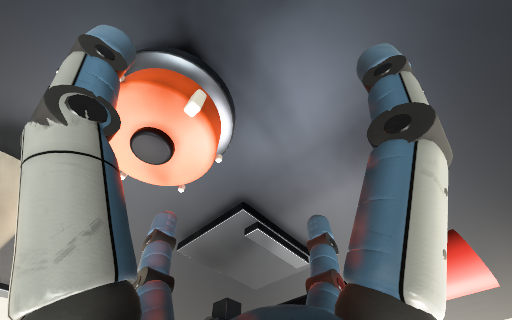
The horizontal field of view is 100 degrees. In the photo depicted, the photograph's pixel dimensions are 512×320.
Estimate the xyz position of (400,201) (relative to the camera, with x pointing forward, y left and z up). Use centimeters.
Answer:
(4.8, -3.3, -0.9)

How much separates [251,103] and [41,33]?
0.579 feet

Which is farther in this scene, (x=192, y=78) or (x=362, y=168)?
(x=362, y=168)

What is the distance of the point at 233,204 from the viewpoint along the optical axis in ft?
0.960

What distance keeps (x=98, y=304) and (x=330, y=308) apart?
0.099 m

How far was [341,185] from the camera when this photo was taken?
0.899ft

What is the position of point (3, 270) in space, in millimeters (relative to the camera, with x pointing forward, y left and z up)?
(389, 457, -200)

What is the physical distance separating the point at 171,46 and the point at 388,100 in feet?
0.567

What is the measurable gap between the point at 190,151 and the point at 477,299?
72.4 cm

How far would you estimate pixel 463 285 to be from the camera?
157 mm

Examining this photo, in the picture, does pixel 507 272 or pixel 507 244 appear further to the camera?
pixel 507 272

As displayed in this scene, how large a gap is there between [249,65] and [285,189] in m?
0.156

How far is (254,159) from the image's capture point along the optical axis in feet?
0.813

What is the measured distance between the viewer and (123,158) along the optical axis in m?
0.175

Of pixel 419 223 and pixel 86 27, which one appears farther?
pixel 86 27

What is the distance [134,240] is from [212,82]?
294mm

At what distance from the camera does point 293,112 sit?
0.214m

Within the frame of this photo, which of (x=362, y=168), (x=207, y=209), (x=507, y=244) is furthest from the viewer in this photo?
(x=507, y=244)

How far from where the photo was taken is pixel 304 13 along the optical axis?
0.543ft

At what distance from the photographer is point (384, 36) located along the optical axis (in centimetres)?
17.5

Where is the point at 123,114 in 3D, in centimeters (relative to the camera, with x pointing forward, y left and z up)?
(15.2, 9.4, 3.2)

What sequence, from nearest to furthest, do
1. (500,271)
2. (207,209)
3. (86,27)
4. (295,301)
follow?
(86,27) → (295,301) → (207,209) → (500,271)

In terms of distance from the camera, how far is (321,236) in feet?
0.503
